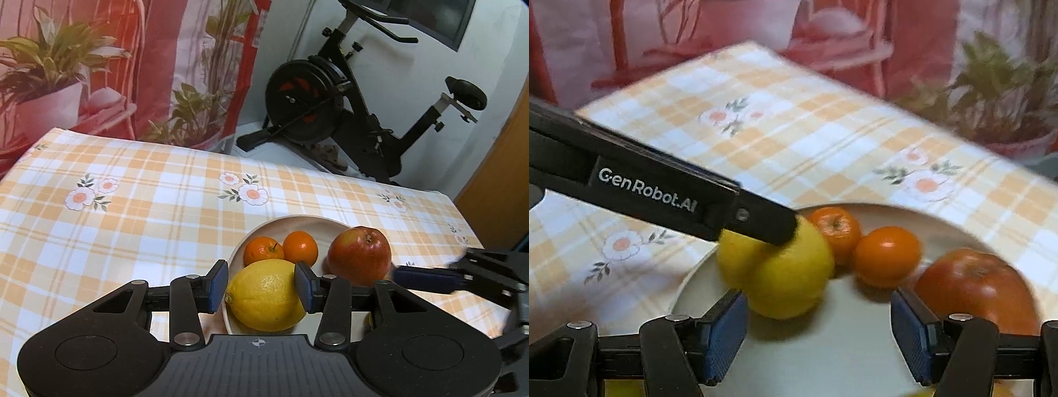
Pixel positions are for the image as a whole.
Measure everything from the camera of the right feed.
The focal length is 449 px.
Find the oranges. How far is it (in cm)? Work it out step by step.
Position in the image: (886, 256)
Edges: (871, 287), (901, 227)
Size in the image = sqrt((901 - 871)^2 + (287 - 227)^2) = 67 px
True size: about 3.8 cm
Distance = focal length * true size / size in the image = 449 * 3.8 / 67 = 25.5 cm
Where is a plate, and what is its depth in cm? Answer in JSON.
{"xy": [841, 367], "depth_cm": 21.8}
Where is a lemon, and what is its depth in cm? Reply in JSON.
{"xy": [790, 271], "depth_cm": 21.5}
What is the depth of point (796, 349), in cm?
22.7
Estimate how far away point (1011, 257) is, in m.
0.28
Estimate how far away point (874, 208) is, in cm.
28.1
